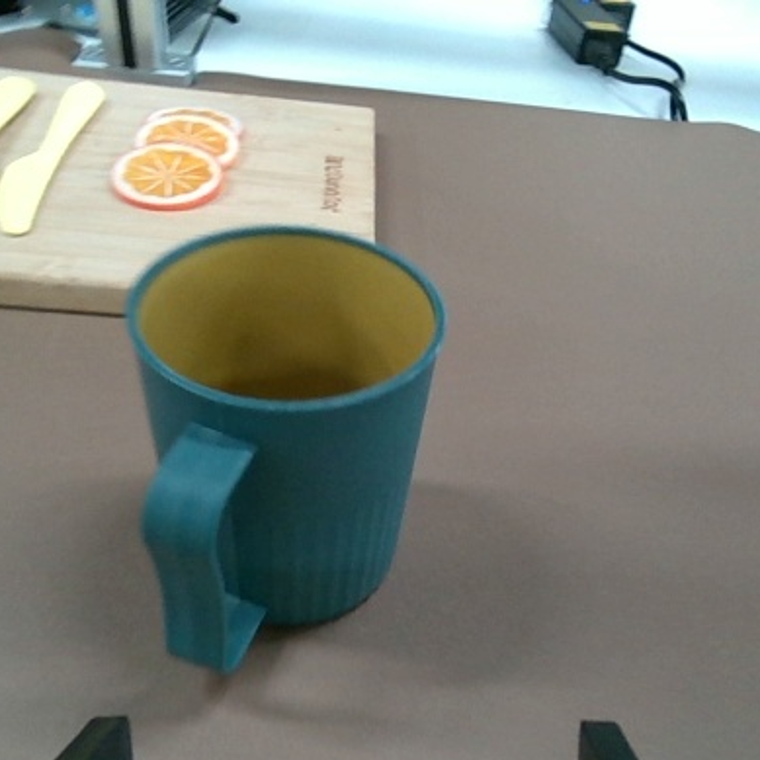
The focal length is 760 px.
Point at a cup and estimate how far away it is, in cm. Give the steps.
Pixel: (286, 342)
Opposite edges: (278, 227), (309, 622)
Span in the image = sqrt((309 - 278)^2 + (622 - 227)^2) = 396 px
Actual span: about 11.7 cm
Depth = focal length * actual span / span in the image = 760 * 11.7 / 396 = 22.5 cm
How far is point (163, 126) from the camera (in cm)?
42.9
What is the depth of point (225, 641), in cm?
19.7
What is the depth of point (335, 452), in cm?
18.3
